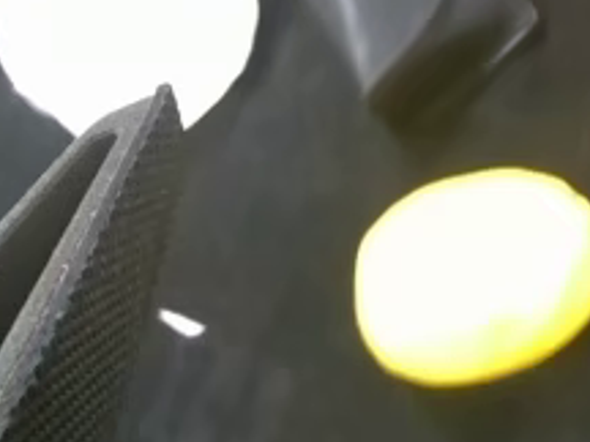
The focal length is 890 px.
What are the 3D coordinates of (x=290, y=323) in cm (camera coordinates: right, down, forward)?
(0.0, 3.7, 32.9)

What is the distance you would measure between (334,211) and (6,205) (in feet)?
0.495

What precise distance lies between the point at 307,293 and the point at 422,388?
0.056m

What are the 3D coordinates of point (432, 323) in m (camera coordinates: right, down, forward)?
(0.040, 0.029, 0.253)

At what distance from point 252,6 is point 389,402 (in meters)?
0.169

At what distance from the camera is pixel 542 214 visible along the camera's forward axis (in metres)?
0.246

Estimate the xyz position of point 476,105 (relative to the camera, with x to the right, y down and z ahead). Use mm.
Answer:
(66, -42, 316)

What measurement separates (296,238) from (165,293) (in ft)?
0.187

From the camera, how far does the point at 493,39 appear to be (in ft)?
1.018

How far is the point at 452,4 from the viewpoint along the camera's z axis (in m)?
0.303

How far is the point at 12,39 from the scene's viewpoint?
1.227 feet

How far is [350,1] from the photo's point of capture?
1.013 ft

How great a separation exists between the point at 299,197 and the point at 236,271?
3.6cm

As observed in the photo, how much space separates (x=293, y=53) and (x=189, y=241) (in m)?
0.084

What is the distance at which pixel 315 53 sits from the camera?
1.152 feet

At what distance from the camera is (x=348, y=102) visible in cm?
34.0

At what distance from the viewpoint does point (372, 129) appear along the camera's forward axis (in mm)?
332

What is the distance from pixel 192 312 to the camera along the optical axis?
0.348 meters
